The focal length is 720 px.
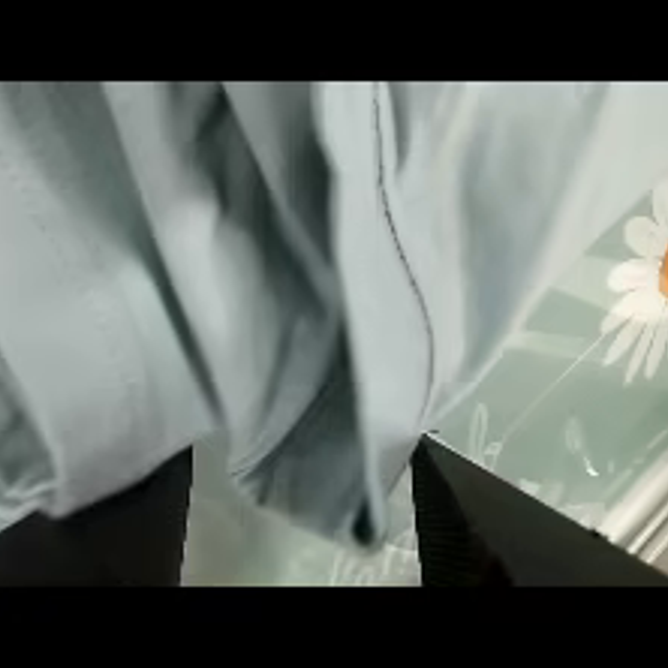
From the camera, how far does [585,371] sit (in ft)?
1.00

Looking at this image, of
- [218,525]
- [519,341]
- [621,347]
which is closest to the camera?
[218,525]

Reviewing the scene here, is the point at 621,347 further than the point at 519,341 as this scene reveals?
Yes

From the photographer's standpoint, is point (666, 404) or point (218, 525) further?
point (666, 404)

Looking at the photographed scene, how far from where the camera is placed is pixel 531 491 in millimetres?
316

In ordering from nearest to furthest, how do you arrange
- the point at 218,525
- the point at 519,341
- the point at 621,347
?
the point at 218,525 < the point at 519,341 < the point at 621,347

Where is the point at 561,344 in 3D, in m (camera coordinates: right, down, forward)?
(0.088, 0.004, 0.284)

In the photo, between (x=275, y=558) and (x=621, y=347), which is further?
(x=621, y=347)

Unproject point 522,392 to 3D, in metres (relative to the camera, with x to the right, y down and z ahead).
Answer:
(0.072, 0.022, 0.278)

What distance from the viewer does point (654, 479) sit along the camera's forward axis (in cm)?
41.6

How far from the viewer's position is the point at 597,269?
28.1 cm

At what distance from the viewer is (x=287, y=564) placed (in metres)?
0.22

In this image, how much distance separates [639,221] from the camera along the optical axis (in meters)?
0.29

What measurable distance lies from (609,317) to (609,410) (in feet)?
0.19

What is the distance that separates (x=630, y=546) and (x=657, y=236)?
8.59 inches

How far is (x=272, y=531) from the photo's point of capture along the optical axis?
21.2 cm

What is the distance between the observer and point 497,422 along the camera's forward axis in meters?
0.28

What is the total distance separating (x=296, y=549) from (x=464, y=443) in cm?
7.7

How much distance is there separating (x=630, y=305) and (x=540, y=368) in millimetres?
61

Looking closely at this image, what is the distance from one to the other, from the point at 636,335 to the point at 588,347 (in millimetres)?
41

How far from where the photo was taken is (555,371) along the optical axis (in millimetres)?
290

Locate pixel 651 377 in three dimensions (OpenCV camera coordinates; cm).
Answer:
(15.4, 2.1, 35.6)

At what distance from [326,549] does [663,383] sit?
8.67 inches
